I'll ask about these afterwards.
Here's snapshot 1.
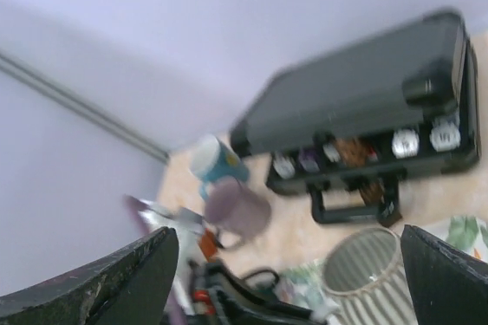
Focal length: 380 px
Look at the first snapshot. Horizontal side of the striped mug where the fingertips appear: left
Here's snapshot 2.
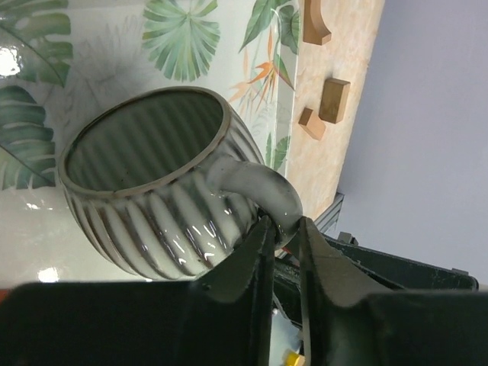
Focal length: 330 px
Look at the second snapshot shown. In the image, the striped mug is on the left.
